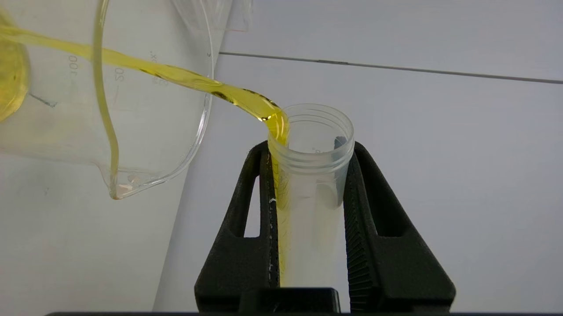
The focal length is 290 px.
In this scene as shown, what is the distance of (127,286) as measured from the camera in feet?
0.882

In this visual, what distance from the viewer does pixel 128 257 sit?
26.5 centimetres

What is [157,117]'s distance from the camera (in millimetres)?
287

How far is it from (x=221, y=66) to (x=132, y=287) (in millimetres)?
315

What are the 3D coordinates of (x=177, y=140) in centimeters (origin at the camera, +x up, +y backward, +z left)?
(2.6, -33.8, 12.5)

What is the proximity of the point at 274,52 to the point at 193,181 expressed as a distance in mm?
228

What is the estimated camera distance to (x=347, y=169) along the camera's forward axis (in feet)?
0.495

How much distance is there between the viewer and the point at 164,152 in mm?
310

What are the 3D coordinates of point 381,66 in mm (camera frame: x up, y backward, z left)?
(139, -417, -143)

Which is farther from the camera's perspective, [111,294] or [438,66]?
[438,66]

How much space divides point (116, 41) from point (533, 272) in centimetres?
48.6

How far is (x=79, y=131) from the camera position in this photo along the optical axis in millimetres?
192

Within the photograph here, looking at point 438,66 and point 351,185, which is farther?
point 438,66

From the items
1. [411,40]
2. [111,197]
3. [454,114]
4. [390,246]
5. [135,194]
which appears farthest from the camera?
[411,40]

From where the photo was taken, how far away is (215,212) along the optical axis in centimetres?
37.1

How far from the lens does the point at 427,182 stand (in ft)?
1.199

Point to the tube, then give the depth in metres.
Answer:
(310, 184), 0.149 metres

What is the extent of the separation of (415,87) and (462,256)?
0.230m

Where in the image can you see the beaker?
(131,97)
